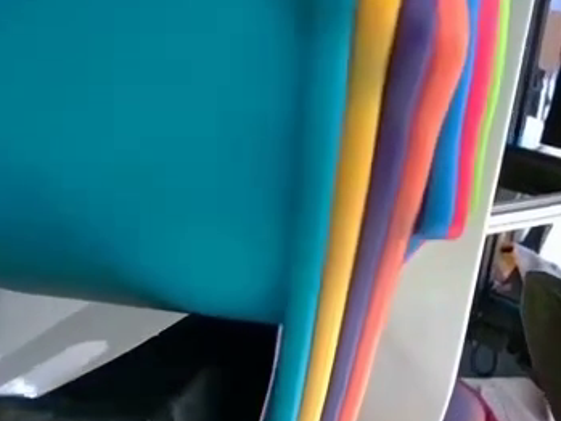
Would you say the teal bowl near x=89, y=82 sits under 100 millimetres away from the camera? Return a boolean. true
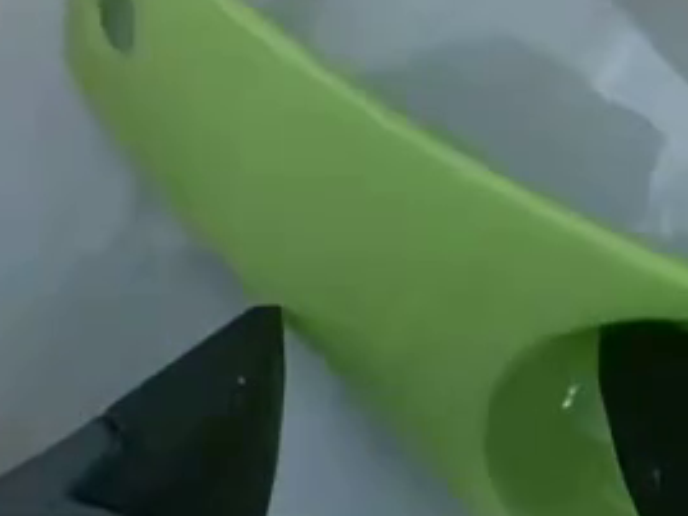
Would you say the point at x=11, y=432 sits under 200 millimetres away from the camera? Return a boolean. true
